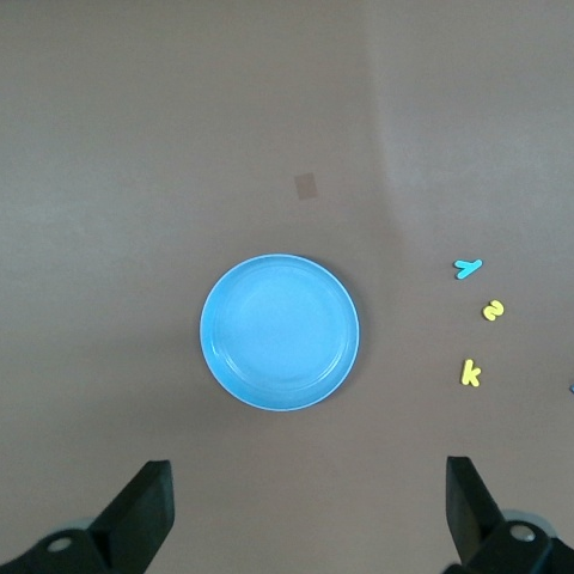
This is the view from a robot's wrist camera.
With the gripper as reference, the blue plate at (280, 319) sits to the left.
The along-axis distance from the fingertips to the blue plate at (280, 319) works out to 0.429 m.
